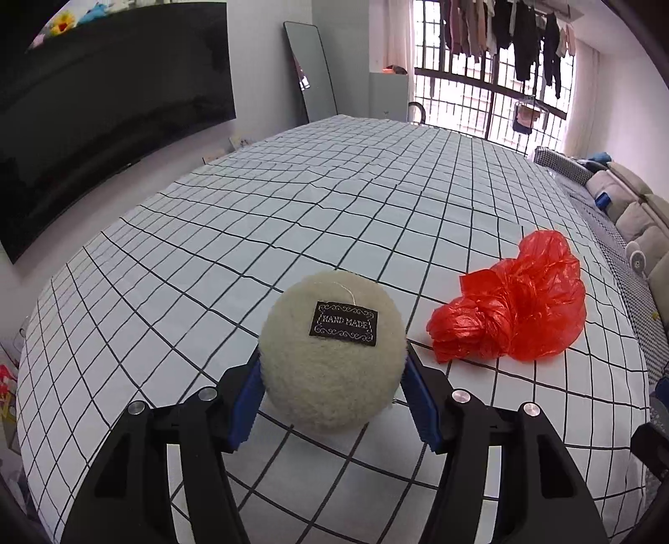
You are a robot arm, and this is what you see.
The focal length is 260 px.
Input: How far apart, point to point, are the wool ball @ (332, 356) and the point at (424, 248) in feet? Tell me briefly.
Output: My estimate is 0.7 ft.
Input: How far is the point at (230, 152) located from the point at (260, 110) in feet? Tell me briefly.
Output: That's roughly 1.3 ft.
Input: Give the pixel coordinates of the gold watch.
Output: I can't tell, because I don't see any gold watch.
